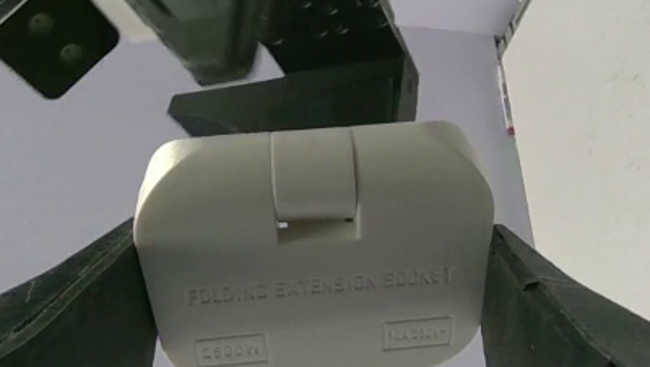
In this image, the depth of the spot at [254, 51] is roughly 14cm.
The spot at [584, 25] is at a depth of 78cm.
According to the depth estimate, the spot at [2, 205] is 85cm from the camera.
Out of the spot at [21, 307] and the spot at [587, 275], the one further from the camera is the spot at [587, 275].
